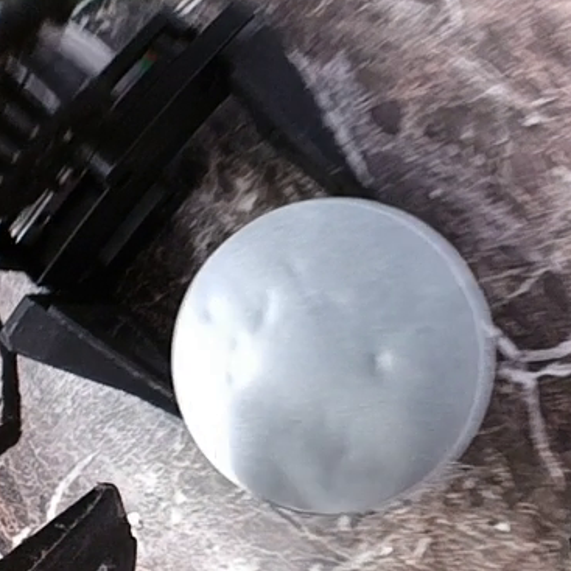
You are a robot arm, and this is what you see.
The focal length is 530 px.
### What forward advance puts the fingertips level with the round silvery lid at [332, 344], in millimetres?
45 millimetres

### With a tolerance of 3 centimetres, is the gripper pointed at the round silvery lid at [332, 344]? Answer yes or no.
yes

